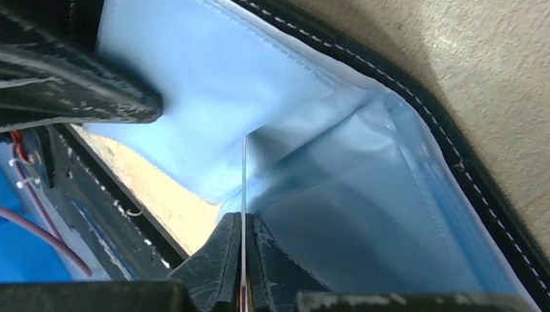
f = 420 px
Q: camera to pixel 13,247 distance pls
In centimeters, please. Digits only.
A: 52.1
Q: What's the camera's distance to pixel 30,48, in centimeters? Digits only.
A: 8.6
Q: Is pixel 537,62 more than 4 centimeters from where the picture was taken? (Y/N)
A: Y.
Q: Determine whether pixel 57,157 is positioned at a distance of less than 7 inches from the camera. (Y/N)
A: N.
